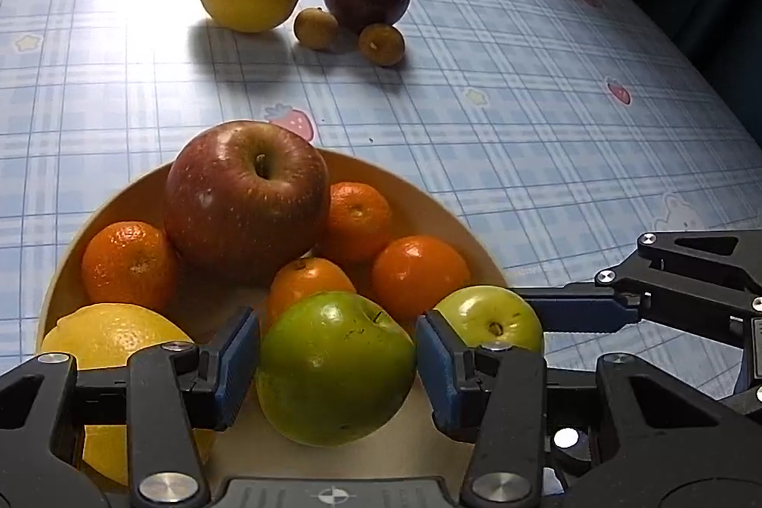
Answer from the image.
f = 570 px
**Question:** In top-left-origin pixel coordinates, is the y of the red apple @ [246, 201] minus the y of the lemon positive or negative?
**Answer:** negative

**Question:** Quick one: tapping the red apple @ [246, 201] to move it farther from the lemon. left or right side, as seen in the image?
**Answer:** left

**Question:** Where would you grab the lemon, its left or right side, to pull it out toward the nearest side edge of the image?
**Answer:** left

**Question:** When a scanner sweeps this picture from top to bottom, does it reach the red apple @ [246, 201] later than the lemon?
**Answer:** no

